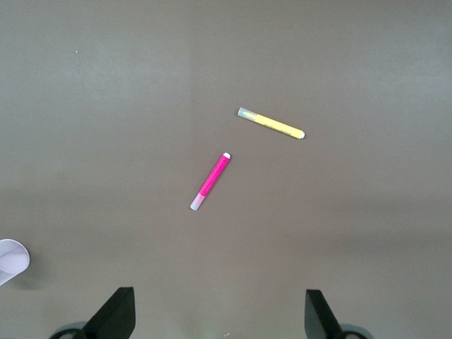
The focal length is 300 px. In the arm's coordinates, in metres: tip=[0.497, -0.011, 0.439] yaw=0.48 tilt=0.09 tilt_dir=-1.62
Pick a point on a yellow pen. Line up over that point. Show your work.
Yellow pen: pixel (270, 123)
Going straight down, the gripper lands at: (245, 174)
Gap right in the image ~ 0.049 m
Gap up in the image ~ 0.097 m
Image right, in the arm's axes = (cos(yaw), sin(yaw)) = (cos(0.48), sin(0.48)) = (0.887, 0.462)
Image up, in the arm's axes = (-sin(yaw), cos(yaw)) = (-0.462, 0.887)
Move = gap right * image right + gap up * image up = 0.049 * (0.887, 0.462) + 0.097 * (-0.462, 0.887) = (-0.001, 0.109) m
New position = tip + move = (0.497, -0.011) + (-0.001, 0.109) = (0.496, 0.098) m
Distance to move = sqrt((-0.001)**2 + 0.109**2) = 0.109 m
Already lined up (within 0.02 m)? 0.109 >= 0.02, so no
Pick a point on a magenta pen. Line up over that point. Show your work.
Magenta pen: pixel (209, 181)
Going straight down, the gripper lands at: (245, 174)
Gap right in the image ~ -0.071 m
Gap up in the image ~ -0.014 m
Image right, in the arm's axes = (cos(yaw), sin(yaw)) = (cos(0.48), sin(0.48)) = (0.887, 0.462)
Image up, in the arm's axes = (-sin(yaw), cos(yaw)) = (-0.462, 0.887)
Move = gap right * image right + gap up * image up = -0.071 * (0.887, 0.462) + (-0.014) * (-0.462, 0.887) = (-0.057, -0.045) m
New position = tip + move = (0.497, -0.011) + (-0.057, -0.045) = (0.440, -0.056) m
Distance to move = sqrt((-0.057)**2 + (-0.045)**2) = 0.073 m
Already lined up (within 0.02 m)? 0.073 >= 0.02, so no
